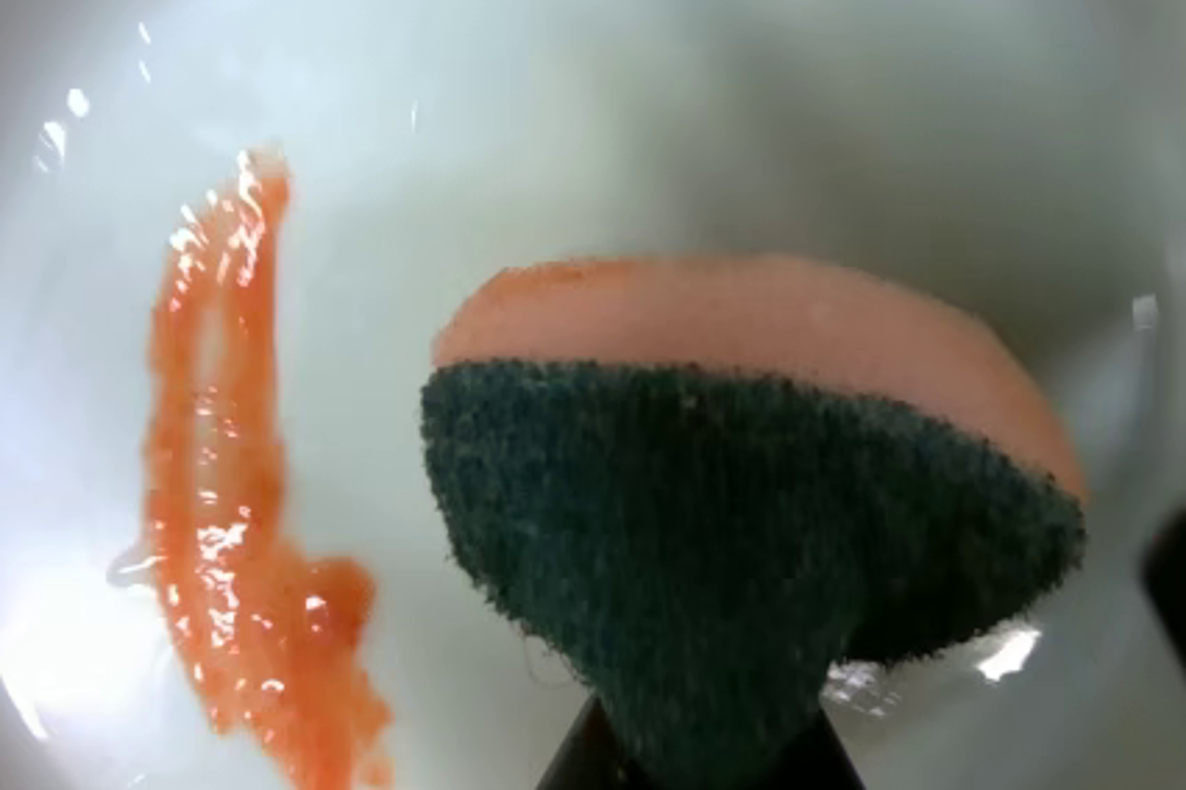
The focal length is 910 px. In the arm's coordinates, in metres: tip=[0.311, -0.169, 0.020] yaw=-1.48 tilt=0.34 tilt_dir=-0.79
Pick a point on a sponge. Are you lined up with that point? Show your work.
Sponge: pixel (741, 524)
Spot straight below the gripper: (648, 575)
Offset right in the picture ~ -0.002 m
Offset up in the picture ~ 0.028 m
Picture right, in the arm's axes = (cos(yaw), sin(yaw)) = (cos(-1.48), sin(-1.48)) = (0.091, -0.996)
Picture up, in the arm's axes = (-sin(yaw), cos(yaw)) = (0.996, 0.091)
Move = offset right * picture right + offset up * picture up = -0.002 * (0.091, -0.996) + 0.028 * (0.996, 0.091) = (0.028, 0.005) m
Goal = tip + move = (0.311, -0.169) + (0.028, 0.005) = (0.339, -0.164) m
Distance to move = sqrt(0.028**2 + 0.005**2) = 0.028 m
Lined up (within 0.02 m)? 0.028 >= 0.02, so no
